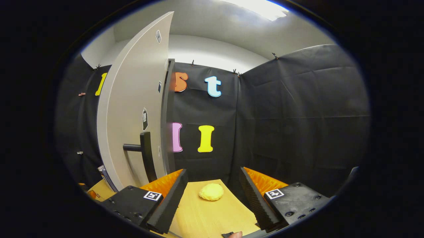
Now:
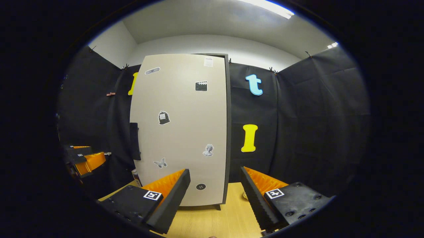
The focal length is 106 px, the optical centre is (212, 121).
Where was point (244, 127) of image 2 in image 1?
[200, 127]
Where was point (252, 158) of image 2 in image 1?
[210, 158]
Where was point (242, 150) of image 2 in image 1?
[199, 150]
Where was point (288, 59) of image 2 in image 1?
[255, 61]
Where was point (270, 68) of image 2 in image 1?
[233, 70]
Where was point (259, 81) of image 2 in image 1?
[218, 83]
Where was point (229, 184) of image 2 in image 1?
[187, 184]
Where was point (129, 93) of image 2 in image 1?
[96, 93]
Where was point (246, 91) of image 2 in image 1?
[204, 93]
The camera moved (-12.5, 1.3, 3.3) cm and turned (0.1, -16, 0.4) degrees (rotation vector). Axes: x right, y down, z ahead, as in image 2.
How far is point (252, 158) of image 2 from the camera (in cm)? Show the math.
In image 1: (210, 158)
Lens distortion: too large to triangulate
Depth ≈ 88.9 cm
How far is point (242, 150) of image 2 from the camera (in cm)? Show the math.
In image 1: (199, 150)
Lens distortion: too large to triangulate
Depth ≈ 88.6 cm
